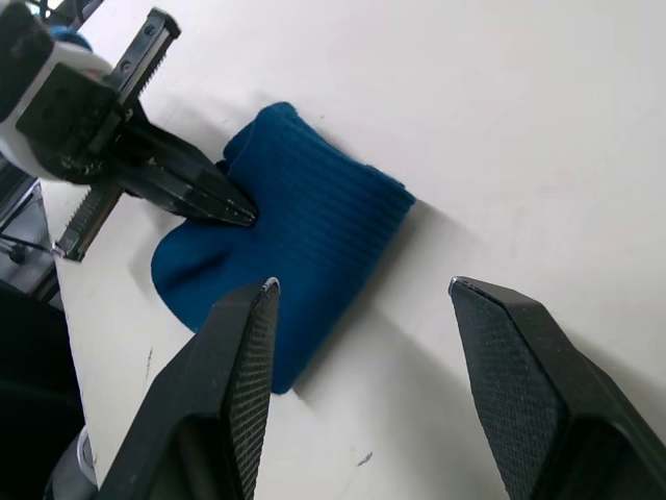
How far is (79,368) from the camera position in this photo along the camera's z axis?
0.701 ft

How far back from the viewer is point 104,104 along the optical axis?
0.557 ft

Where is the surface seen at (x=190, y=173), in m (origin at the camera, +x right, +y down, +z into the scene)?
(-0.063, -0.033, 0.180)

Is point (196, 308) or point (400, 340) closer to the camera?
point (400, 340)

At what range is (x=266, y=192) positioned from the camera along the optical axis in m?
0.17

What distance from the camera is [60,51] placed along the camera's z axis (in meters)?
0.16

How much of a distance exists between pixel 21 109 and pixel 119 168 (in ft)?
0.13

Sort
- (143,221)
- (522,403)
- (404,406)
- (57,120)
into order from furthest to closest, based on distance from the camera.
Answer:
(143,221) > (57,120) > (404,406) > (522,403)

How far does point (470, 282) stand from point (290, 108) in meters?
0.12

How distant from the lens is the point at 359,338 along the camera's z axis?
0.460 ft

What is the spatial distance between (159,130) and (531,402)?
0.611 ft

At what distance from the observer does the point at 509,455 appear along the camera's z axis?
0.07 m

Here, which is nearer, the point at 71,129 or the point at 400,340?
the point at 400,340

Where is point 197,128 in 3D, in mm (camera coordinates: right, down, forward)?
(-87, -76, 260)

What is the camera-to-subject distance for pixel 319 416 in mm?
136

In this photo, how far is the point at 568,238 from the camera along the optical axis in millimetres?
119

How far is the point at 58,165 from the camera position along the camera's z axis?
0.17 meters

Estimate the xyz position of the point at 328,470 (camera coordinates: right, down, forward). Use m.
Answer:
(-0.002, 0.069, 0.126)

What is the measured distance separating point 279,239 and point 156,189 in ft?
0.21

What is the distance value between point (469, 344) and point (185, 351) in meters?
0.07

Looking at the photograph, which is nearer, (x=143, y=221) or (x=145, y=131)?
(x=145, y=131)

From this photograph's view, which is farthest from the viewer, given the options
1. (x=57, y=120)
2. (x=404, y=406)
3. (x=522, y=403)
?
(x=57, y=120)

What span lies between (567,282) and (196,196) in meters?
0.14
